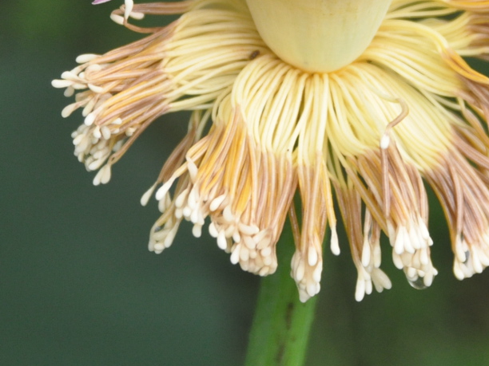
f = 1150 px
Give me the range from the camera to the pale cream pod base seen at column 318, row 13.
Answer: The pale cream pod base seen at column 318, row 13 sits 200 millimetres from the camera.
